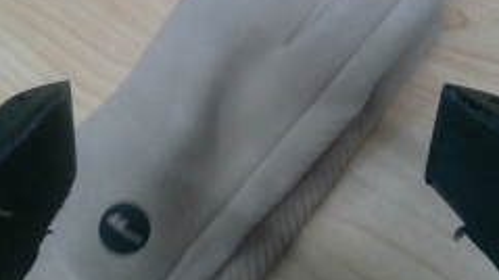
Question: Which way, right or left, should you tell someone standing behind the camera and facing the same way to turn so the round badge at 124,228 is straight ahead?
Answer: left

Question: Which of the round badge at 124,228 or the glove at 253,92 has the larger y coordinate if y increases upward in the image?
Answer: the glove

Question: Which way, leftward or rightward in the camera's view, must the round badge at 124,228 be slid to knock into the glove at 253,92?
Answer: rightward

